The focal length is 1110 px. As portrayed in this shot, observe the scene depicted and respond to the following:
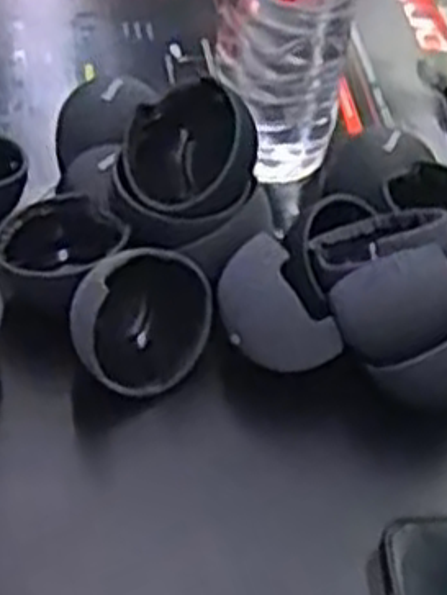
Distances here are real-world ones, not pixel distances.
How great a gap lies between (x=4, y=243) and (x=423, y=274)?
0.621 ft

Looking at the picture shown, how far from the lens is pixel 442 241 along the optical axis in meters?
0.453

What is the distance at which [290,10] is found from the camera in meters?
0.513

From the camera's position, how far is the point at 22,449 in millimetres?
466

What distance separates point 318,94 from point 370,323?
152 millimetres

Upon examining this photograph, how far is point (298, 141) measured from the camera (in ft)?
1.879

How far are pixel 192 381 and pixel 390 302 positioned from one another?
9.1 centimetres

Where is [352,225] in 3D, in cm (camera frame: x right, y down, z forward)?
(5.9, -3.2, 50.4)

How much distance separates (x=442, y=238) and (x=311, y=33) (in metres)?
0.126

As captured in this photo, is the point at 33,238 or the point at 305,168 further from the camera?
the point at 305,168

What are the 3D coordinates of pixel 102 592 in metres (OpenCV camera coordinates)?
(-0.048, 0.117, 0.439)

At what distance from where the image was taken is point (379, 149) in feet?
1.875

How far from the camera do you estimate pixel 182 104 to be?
504mm

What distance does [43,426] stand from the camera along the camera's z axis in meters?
0.471

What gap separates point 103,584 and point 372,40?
368 millimetres

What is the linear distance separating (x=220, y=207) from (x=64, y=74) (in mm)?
220

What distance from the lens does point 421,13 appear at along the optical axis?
2.412 ft

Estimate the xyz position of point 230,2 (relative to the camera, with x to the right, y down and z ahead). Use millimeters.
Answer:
(4, -152, 582)

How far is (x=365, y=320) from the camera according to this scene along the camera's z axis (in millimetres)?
449
